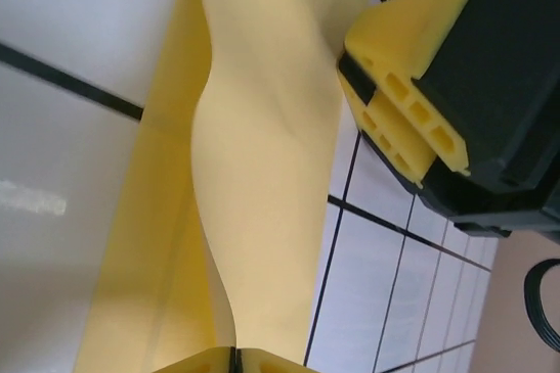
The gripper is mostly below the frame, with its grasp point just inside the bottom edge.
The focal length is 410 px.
<question>The yellow sheet near (265, 124) - up or down from the tool axis in the wrist image?</question>
<answer>up</answer>
<question>How far is the yellow sheet near (265, 124) displaced sideways from the gripper fingers? Report lengths in millimetres. Use signs: + is right.</question>
<answer>+10</answer>
